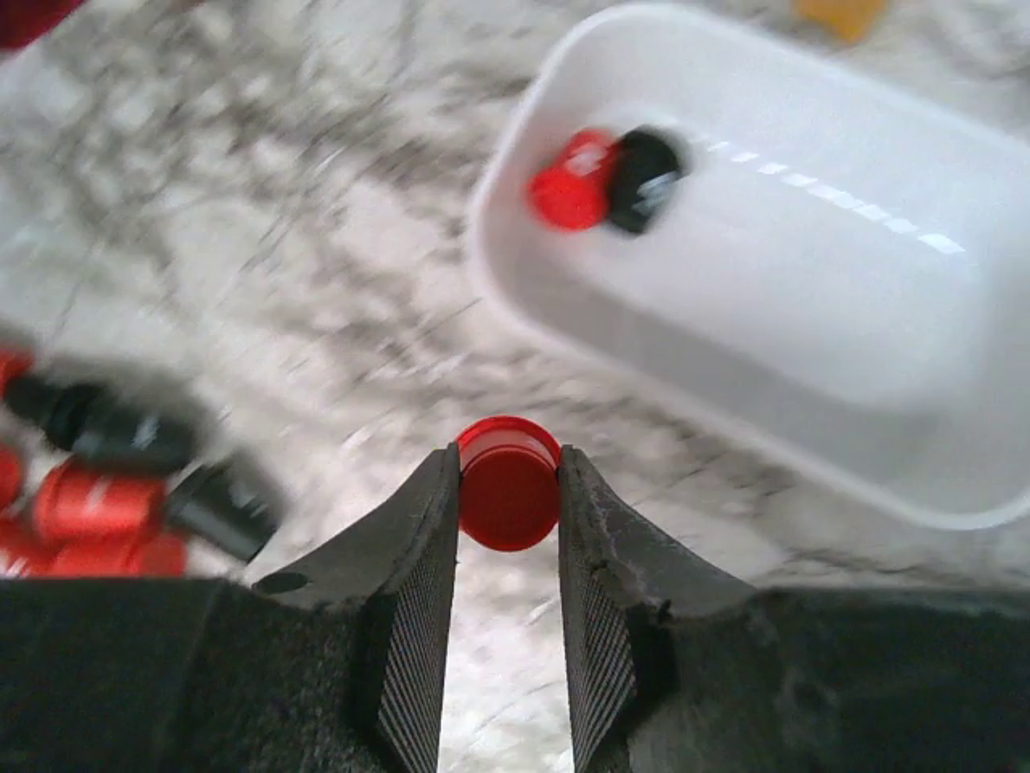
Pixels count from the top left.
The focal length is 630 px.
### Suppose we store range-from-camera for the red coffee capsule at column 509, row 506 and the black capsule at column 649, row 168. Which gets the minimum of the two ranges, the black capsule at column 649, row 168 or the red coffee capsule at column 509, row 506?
the red coffee capsule

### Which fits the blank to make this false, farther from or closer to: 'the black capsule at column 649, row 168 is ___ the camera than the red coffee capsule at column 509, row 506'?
closer to

